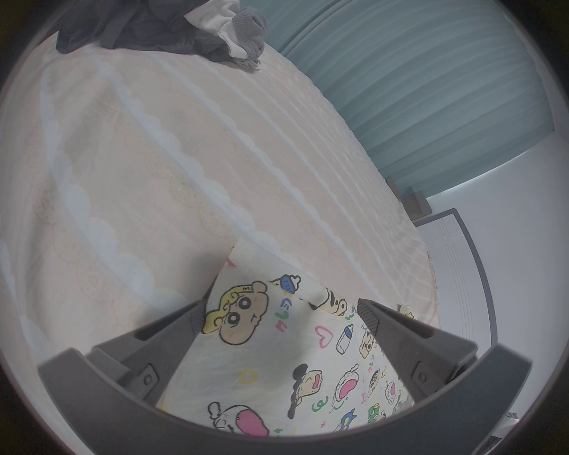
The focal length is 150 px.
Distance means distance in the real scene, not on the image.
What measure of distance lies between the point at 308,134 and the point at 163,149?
0.27 metres

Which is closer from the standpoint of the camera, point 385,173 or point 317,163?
point 317,163

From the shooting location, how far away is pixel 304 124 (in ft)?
0.93

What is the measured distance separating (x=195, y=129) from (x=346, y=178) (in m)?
0.31

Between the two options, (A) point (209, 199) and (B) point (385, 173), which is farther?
(B) point (385, 173)

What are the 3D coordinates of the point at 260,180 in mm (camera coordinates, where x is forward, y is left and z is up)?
(144, 23, 45)

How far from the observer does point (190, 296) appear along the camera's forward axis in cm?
7.5

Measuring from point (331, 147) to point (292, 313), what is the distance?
1.193ft

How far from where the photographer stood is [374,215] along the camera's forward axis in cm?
39.1

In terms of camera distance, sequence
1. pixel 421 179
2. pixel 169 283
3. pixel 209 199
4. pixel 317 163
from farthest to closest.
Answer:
pixel 421 179 → pixel 317 163 → pixel 209 199 → pixel 169 283

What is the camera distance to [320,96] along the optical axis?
59.9 cm

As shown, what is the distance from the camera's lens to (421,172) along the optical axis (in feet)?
3.48

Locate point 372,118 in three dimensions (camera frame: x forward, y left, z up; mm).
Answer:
(907, -664, 824)

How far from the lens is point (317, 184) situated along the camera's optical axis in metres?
0.22

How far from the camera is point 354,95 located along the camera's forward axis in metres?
0.83

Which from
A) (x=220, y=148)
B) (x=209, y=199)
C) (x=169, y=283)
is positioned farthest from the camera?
(x=220, y=148)

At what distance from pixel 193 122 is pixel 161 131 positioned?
34mm

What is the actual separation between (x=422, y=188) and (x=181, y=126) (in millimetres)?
1794

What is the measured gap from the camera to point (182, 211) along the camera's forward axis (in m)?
0.09

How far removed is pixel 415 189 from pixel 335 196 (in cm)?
155.9

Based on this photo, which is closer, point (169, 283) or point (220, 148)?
point (169, 283)

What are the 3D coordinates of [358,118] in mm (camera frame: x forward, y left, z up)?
(953, -567, 832)

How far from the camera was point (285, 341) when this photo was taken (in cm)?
9.7
